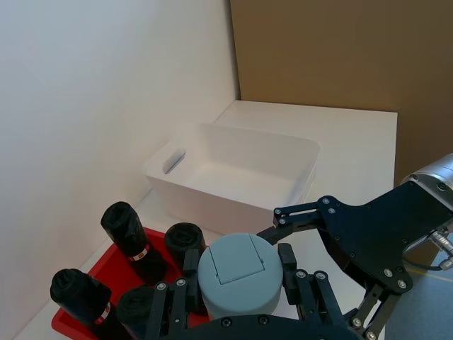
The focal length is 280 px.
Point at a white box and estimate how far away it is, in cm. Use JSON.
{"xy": [219, 177], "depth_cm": 65.3}
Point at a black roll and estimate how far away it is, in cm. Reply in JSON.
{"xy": [120, 221], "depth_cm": 36.2}
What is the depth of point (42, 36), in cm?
39.0
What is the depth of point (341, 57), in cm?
77.0
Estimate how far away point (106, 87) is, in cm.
50.1
